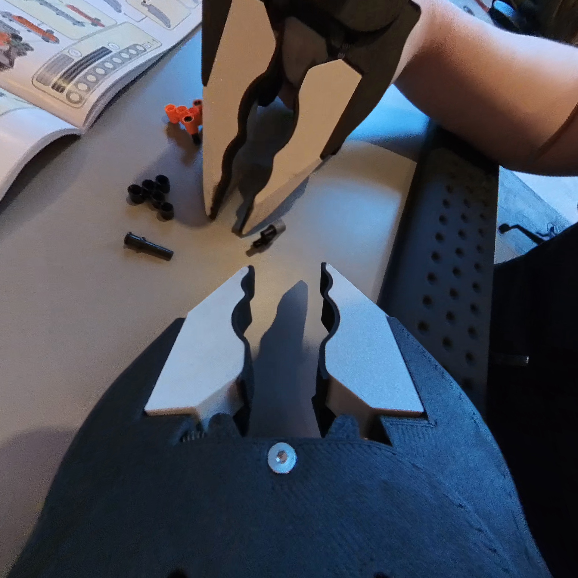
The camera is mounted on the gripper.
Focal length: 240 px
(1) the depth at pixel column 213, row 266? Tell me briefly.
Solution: That's 14.8 cm.
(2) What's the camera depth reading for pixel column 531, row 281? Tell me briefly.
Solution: 22.5 cm, roughly.
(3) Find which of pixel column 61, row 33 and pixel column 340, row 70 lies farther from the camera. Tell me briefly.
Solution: Pixel column 61, row 33.
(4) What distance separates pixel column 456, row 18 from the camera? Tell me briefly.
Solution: Pixel column 456, row 18 sits about 18.4 cm away.
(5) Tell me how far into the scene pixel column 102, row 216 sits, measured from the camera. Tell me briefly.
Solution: Approximately 13.3 cm.
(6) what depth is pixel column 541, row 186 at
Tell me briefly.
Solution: About 205.4 cm from the camera.
